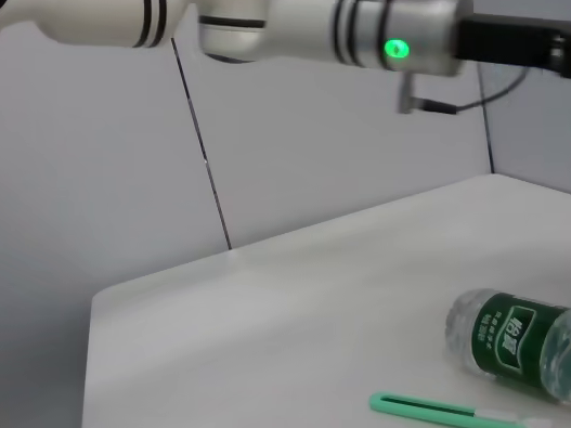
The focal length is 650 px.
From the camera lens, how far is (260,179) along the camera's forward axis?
912 mm

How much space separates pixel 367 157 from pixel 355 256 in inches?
8.05

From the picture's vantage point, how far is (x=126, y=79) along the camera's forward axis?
837mm

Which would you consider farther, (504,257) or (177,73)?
(177,73)

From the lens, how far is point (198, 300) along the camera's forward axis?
0.758 meters

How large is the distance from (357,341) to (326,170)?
38.9 centimetres

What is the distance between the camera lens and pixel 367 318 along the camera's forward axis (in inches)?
24.45

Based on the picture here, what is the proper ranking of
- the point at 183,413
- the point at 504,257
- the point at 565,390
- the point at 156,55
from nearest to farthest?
the point at 565,390
the point at 183,413
the point at 504,257
the point at 156,55

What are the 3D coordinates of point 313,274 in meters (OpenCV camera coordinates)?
(0.033, 0.070, 0.756)

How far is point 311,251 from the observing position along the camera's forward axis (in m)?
0.828

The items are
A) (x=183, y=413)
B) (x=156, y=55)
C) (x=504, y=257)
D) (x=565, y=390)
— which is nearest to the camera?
(x=565, y=390)

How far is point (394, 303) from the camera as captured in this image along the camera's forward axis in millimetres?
639

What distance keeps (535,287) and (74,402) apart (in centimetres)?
64.8

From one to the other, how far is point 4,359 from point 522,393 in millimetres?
696

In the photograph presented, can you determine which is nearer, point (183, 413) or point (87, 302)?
point (183, 413)

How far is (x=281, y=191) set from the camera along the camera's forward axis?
92.2cm

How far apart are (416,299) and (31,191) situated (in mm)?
508

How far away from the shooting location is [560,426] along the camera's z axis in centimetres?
42.0

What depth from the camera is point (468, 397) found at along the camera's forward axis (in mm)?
470

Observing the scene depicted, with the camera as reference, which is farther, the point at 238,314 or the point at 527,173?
the point at 527,173

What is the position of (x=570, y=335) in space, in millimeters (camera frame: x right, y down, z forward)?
(180, 77, 420)

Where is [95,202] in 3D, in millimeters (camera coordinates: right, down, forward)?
(-250, -16, 865)

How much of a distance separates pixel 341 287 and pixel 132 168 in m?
0.339
